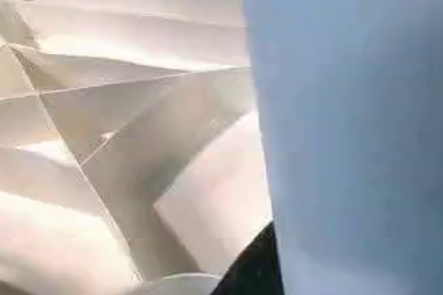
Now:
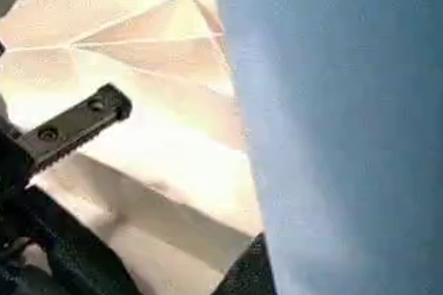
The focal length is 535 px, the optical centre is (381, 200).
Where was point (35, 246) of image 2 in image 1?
out of view
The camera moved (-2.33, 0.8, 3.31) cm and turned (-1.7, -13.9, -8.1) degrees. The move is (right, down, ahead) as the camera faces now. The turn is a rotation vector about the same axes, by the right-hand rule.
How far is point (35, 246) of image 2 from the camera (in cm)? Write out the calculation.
In image 1: out of view, so can't triangulate
Estimated depth ≈ 21.4 cm
